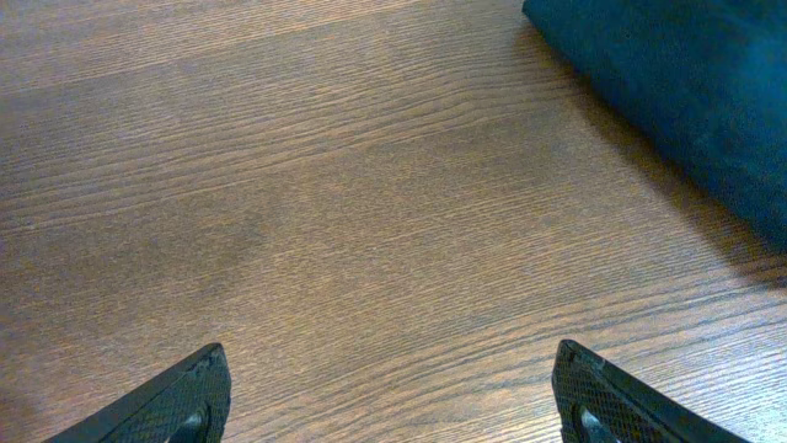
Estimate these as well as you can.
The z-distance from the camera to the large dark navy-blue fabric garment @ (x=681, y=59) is 22.9 centimeters.
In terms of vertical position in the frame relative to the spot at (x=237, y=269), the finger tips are further down.
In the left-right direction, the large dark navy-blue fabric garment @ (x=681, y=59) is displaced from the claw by 16.7 centimeters to the right.
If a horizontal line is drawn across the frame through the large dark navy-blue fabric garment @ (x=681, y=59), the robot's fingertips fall below it.
